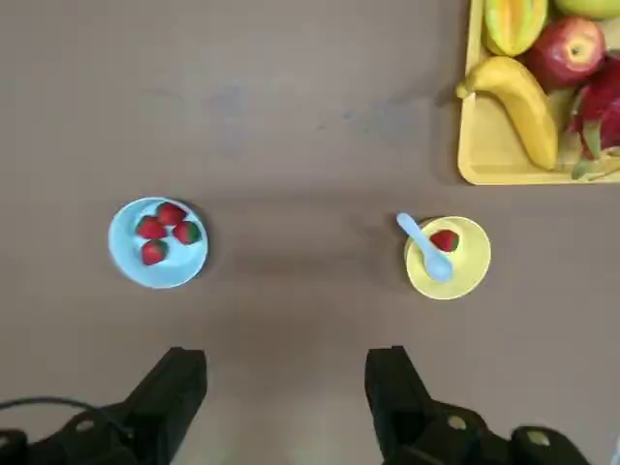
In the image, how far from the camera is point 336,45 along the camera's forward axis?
0.47 metres

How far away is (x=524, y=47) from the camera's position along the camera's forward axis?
436mm

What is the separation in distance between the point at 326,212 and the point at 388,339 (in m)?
0.23

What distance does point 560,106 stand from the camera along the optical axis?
0.50m

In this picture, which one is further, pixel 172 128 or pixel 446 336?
pixel 446 336

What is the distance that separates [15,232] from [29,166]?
0.09 metres

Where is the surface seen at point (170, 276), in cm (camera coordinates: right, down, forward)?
(-19.0, 5.3, 49.7)

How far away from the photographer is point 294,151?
1.629 ft

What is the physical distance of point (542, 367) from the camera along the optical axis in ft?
2.06

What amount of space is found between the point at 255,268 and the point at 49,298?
29.1cm

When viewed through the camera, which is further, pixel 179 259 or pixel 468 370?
pixel 468 370

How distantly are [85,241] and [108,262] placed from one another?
0.131 feet

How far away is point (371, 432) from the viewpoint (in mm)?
635

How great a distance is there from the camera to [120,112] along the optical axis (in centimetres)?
46.5

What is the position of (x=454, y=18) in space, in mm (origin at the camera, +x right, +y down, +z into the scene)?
(179, -275, 468)

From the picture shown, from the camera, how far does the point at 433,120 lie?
19.73 inches

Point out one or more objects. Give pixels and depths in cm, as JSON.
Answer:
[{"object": "yellow bowl", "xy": [467, 277], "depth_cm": 52.7}, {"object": "pale blue spoon", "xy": [425, 248], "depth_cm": 50.1}, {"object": "blue bowl", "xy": [129, 260], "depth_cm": 48.5}]
